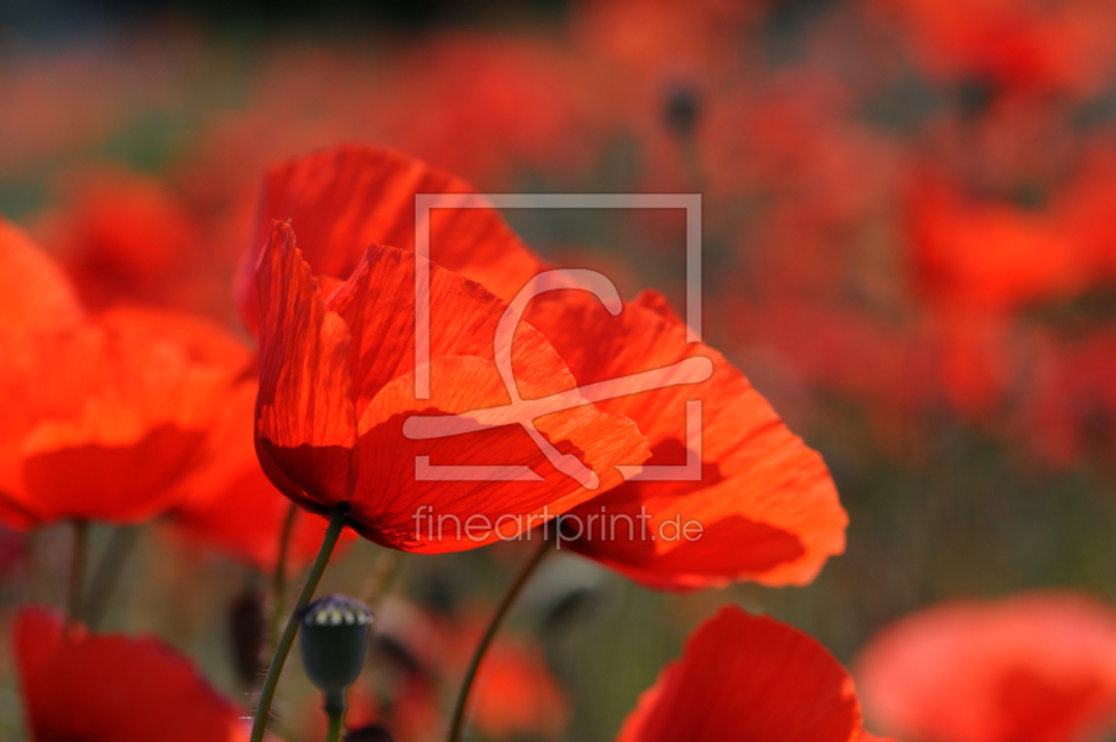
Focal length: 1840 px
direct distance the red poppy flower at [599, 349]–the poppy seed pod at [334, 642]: 6.0 cm.
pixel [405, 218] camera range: 29.0 cm.
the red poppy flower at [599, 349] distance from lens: 26.5 cm.
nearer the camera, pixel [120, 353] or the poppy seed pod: The poppy seed pod.
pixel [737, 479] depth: 26.5 cm.
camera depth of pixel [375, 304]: 23.8 cm.
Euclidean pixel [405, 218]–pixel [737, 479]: 6.9 cm.
